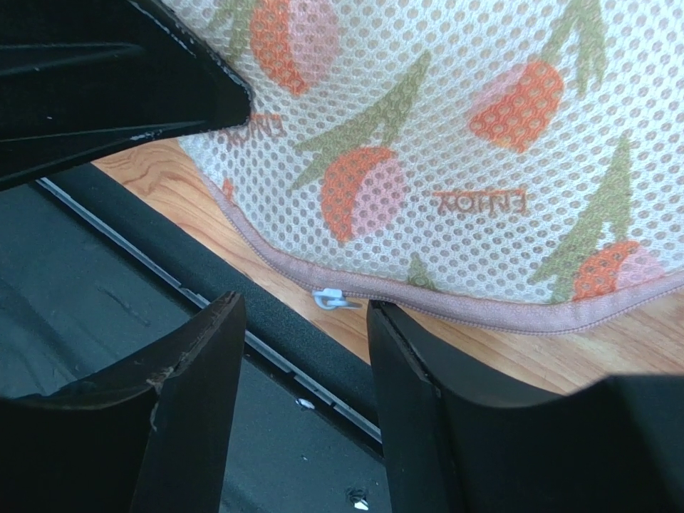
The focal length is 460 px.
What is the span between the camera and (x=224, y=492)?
193 mm

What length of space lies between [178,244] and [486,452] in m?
0.18

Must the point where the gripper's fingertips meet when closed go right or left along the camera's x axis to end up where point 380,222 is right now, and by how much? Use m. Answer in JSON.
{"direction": "right", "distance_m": 0.023}

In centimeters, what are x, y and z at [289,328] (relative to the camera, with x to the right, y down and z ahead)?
(-2.2, 2.9, 18.9)

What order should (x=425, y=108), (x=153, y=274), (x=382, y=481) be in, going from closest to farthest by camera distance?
(x=425, y=108) → (x=382, y=481) → (x=153, y=274)

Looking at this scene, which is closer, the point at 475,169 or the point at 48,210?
the point at 475,169

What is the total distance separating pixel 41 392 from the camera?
0.22 meters

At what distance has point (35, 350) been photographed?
0.22m

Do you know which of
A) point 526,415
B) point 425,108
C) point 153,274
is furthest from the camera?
point 153,274

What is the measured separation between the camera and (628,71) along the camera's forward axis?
111mm

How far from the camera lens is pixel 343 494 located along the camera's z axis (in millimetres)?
181

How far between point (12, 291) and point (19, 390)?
5.0 centimetres

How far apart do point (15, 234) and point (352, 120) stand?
0.20 m

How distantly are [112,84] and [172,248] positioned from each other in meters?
0.11

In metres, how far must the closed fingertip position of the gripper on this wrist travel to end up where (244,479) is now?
0.09

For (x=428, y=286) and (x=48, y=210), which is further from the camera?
(x=48, y=210)

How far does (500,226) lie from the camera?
4.90 inches

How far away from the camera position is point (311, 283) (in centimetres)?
13.8

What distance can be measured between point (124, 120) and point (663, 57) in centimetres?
12.9

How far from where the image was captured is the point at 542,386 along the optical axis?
0.16 metres

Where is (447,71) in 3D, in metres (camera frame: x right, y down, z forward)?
(0.026, -0.046, 0.116)

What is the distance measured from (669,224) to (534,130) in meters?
0.04

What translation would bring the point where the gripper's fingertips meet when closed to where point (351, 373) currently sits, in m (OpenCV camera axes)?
(0.016, 0.030, 0.033)

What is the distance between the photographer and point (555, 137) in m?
0.12

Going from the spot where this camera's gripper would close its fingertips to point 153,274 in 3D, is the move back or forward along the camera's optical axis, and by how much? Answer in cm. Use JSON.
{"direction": "forward", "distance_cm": 5.7}

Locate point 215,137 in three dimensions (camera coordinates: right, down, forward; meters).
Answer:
(-0.038, -0.036, 0.136)

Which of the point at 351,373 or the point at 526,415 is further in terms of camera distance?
the point at 351,373
